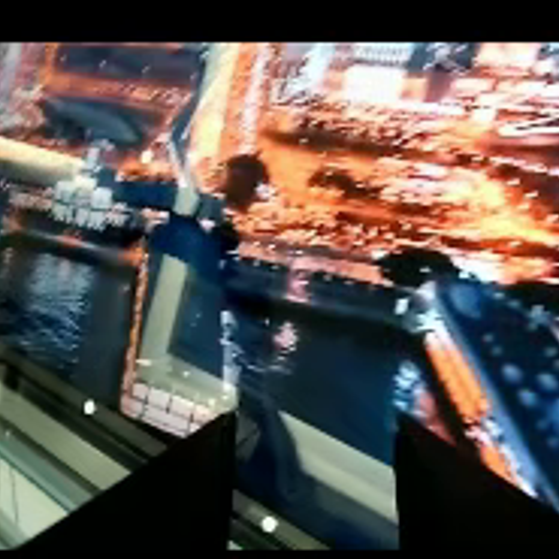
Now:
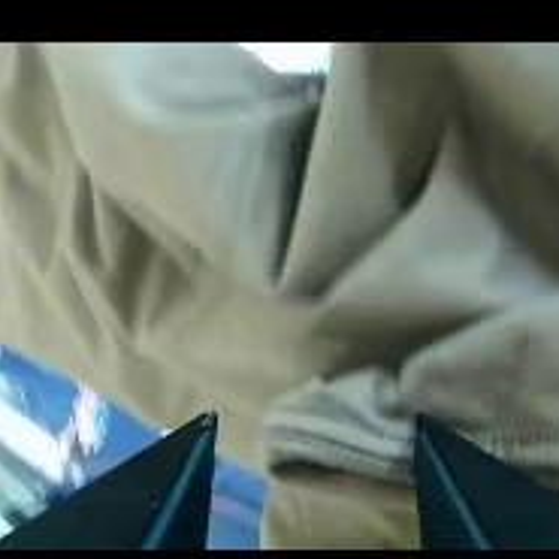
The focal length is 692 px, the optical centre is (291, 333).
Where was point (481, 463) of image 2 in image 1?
on the gripper
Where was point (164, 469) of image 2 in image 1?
on the gripper
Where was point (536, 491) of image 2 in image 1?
on the gripper
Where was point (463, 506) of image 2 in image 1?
on the gripper
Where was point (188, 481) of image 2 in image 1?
on the gripper
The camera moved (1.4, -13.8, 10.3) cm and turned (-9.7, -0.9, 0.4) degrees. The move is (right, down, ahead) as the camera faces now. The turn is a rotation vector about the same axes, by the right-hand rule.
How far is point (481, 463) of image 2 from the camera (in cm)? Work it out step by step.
Match in image 1: it moves with the camera, so can't triangulate
Depth by eye ~ 13.5 cm
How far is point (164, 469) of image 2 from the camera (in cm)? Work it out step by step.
Match in image 1: it moves with the camera, so can't triangulate
Depth by eye ~ 13.1 cm
